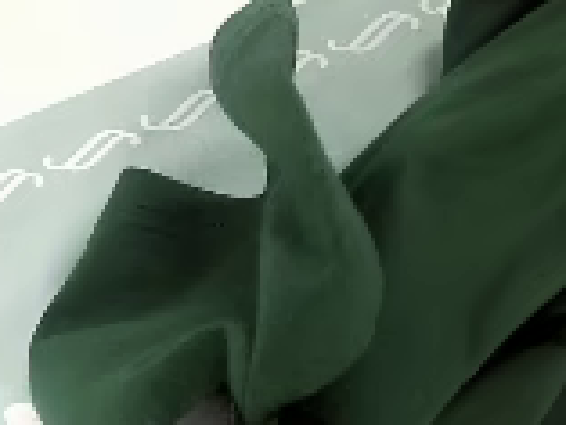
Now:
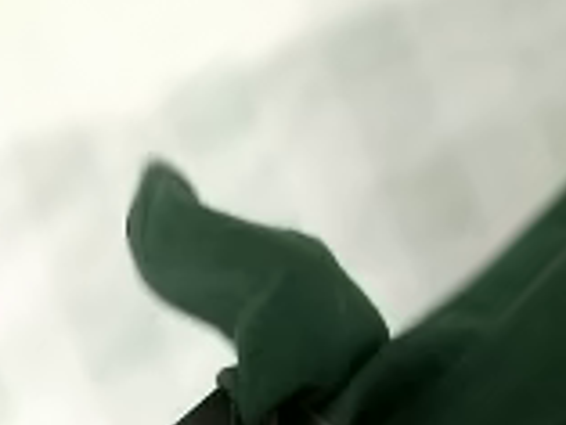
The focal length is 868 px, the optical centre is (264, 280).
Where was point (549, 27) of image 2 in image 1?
out of view
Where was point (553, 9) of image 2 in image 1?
out of view
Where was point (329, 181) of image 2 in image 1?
out of view
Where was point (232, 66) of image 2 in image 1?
out of view
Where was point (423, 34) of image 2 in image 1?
out of view
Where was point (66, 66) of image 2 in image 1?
out of view
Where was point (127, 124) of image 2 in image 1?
out of view
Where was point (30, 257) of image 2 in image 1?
out of view
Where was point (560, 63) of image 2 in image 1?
out of view
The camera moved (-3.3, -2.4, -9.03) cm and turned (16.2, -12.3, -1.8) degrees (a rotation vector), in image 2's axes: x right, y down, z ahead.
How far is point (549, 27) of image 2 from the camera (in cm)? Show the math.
Same point in image 1: out of view, so can't triangulate
Depth by eye ≈ 40.0 cm
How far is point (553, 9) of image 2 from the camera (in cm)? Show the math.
Same point in image 1: out of view, so can't triangulate
Depth by eye ≈ 40.0 cm
